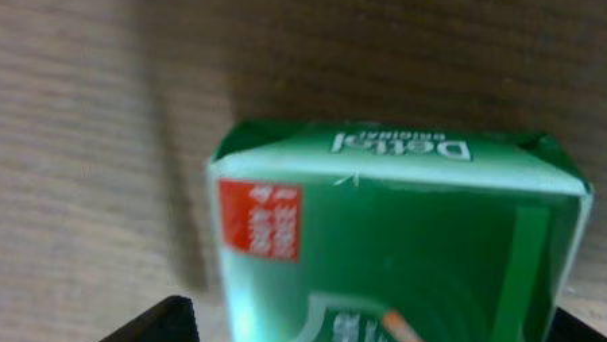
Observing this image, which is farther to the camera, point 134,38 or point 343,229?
point 134,38

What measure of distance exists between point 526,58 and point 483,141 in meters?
0.016

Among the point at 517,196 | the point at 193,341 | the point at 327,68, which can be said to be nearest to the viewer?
the point at 517,196

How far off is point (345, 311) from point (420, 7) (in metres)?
0.050

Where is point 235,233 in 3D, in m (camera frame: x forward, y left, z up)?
(0.063, 0.009, -0.009)

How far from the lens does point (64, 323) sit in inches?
4.56

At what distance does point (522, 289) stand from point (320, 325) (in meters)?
0.030

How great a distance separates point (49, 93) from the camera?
0.088 m

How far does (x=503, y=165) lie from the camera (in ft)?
0.195

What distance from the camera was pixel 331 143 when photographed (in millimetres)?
67

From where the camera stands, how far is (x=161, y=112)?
0.087 metres

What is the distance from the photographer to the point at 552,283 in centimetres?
6.0

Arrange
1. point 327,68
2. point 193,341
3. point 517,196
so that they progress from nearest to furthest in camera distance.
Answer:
point 517,196 < point 327,68 < point 193,341

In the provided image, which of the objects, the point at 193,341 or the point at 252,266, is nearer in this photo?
the point at 252,266

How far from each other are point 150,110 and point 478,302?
6.7 cm

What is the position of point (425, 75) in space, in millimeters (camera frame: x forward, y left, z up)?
(76, -22, 17)

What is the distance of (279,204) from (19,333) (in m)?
0.098

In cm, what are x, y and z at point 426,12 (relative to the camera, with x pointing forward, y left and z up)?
(7.2, -2.1, 2.7)

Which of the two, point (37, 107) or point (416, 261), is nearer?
point (416, 261)

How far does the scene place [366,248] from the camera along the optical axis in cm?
6.1

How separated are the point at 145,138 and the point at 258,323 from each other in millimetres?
44

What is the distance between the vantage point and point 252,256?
0.211ft

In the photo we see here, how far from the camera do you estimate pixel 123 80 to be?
0.085 metres
